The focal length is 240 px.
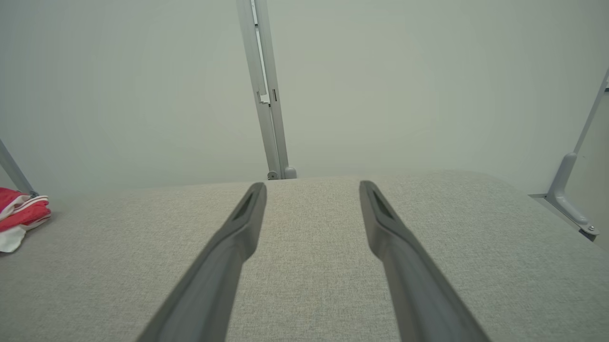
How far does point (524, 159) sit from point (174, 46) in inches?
44.82

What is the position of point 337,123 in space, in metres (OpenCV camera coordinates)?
(0.105, -0.148, 0.733)

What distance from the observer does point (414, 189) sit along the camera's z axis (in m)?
0.409

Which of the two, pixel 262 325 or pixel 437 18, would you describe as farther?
pixel 437 18

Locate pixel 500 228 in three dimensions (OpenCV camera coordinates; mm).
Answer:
(263, 77, 306)

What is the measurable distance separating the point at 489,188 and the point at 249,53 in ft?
2.112

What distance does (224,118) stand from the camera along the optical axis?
729 millimetres

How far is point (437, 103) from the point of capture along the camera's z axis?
0.688m

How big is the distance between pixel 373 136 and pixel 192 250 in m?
0.610

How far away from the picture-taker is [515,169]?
76.7cm

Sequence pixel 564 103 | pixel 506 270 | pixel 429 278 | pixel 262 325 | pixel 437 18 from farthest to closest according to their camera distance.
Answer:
1. pixel 564 103
2. pixel 437 18
3. pixel 506 270
4. pixel 262 325
5. pixel 429 278

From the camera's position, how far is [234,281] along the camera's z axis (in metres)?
0.072

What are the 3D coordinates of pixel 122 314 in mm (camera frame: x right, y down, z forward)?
(-193, 153, 239)

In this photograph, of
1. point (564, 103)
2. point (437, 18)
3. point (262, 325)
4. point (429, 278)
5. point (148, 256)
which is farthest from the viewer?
point (564, 103)

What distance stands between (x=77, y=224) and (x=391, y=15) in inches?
32.39

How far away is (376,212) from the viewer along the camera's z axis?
88 millimetres

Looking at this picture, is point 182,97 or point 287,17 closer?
point 287,17

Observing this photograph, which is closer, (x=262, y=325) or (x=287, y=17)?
(x=262, y=325)

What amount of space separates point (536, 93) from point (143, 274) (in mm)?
1020

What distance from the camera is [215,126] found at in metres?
0.740

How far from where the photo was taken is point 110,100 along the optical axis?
2.341 ft

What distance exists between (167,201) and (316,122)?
1.537 ft

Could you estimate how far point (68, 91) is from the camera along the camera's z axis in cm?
70.2
